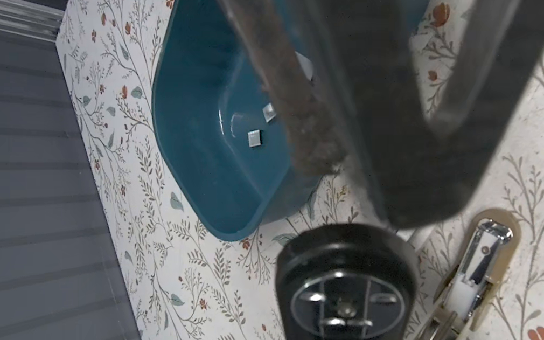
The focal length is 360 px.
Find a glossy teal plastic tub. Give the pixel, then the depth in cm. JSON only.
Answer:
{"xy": [206, 185], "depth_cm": 32.7}

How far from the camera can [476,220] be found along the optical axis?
0.656ft

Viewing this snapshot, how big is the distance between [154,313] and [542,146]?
50.1cm

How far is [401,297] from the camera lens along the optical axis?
8.3 centimetres

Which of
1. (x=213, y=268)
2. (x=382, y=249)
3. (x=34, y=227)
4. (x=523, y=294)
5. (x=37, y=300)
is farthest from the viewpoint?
(x=34, y=227)

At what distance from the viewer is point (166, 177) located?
0.478 m

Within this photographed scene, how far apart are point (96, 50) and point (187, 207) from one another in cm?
29.5

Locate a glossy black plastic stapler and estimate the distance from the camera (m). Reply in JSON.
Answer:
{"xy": [346, 252], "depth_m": 0.079}

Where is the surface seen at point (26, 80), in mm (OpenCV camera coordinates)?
(-399, -133, 719)

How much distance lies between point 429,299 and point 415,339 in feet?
0.168

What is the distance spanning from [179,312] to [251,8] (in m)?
0.454

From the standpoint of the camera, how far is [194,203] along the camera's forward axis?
0.308m

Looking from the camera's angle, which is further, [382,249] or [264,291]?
[264,291]

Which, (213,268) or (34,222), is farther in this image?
(34,222)

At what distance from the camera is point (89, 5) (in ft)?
2.009

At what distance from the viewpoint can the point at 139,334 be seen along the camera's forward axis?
0.562 metres

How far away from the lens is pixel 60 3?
76.7cm

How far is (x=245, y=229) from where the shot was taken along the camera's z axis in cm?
25.9

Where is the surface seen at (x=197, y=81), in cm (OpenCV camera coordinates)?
(-6.1, -7.1, 35.4)
